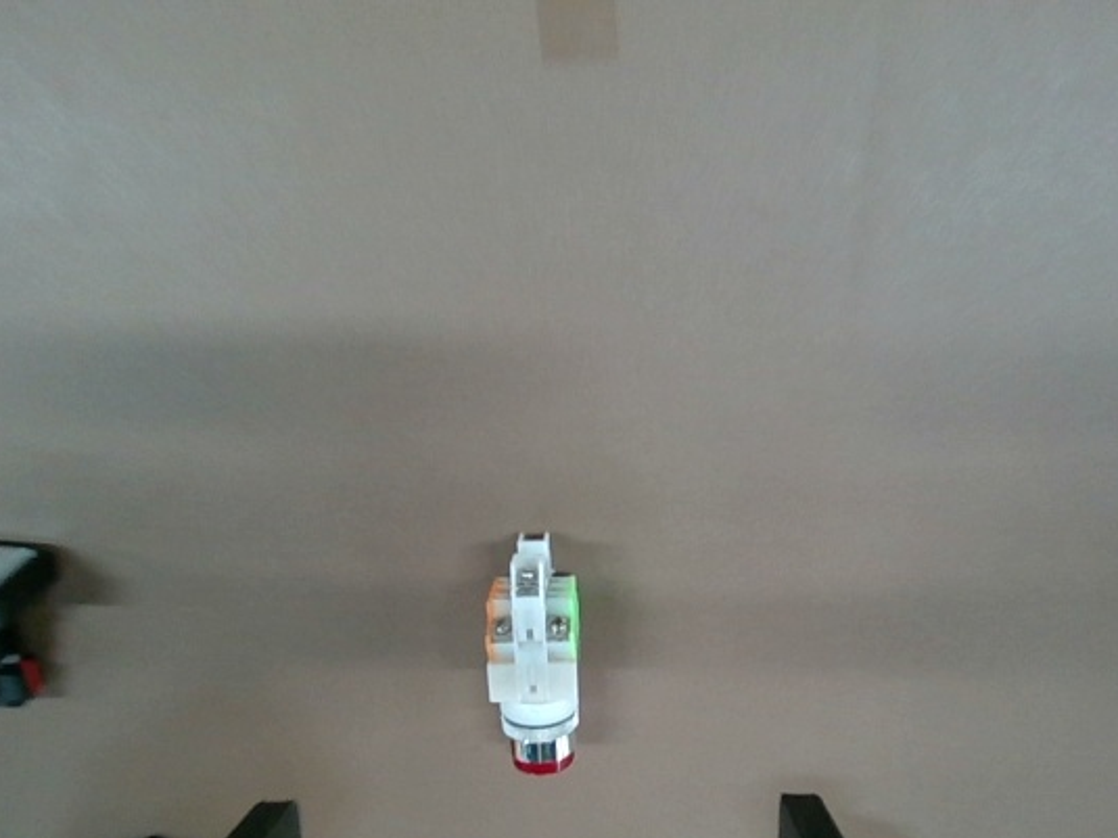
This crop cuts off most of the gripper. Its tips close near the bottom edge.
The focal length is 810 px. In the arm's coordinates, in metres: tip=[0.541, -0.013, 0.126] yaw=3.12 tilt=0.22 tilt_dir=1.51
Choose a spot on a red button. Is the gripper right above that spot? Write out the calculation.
Red button: at (533, 669)
Where the gripper would land: (568, 590)
Gap right in the image ≈ -0.012 m
Gap up in the image ≈ -0.022 m
Image right, in the arm's axes = (cos(yaw), sin(yaw)) = (cos(3.12), sin(3.12)) = (-1.000, 0.022)
Image up, in the arm's axes = (-sin(yaw), cos(yaw)) = (-0.022, -1.000)
Move = gap right × image right + gap up × image up = -0.012 × (-1.000, 0.022) + (-0.022) × (-0.022, -1.000) = (0.012, 0.022) m
Goal = tip + move = (0.541, -0.013) + (0.012, 0.022) = (0.553, 0.009) m
Length of the move = √(0.012² + 0.022²) = 0.025 m
Lined up (within 0.02 m)? 0.025 ≥ 0.02, so no
